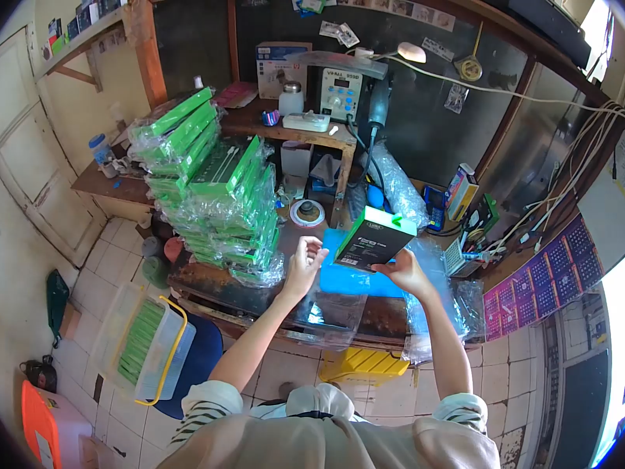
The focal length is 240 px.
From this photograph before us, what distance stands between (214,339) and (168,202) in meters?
0.60

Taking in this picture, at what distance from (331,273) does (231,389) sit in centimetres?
39.0

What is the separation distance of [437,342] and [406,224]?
8.32 inches

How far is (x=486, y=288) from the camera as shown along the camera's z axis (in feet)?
1.89

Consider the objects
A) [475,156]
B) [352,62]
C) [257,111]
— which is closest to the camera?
[352,62]

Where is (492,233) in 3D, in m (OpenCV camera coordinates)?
(0.754, 0.003, 0.801)

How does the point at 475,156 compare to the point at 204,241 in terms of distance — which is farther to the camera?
the point at 475,156

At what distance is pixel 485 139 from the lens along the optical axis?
59.1 cm

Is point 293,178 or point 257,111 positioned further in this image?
point 293,178

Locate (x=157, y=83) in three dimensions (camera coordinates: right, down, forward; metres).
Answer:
(-0.319, -0.305, 0.341)

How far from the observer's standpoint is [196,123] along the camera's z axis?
38.6cm

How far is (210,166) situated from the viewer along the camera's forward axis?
0.43 meters

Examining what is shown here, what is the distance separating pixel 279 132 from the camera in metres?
0.48

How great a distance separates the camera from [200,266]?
1.986 feet

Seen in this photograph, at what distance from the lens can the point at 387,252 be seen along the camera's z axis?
0.41m

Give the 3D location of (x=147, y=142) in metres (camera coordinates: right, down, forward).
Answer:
(-0.277, -0.151, 0.309)

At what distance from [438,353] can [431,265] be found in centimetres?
35.5

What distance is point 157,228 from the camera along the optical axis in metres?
1.27

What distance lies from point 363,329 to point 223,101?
0.67 m

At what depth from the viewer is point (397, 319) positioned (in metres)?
0.56

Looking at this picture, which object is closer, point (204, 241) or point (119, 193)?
point (204, 241)

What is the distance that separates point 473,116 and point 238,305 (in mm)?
903

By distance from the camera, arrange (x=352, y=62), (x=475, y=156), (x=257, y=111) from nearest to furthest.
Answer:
(x=352, y=62) → (x=257, y=111) → (x=475, y=156)
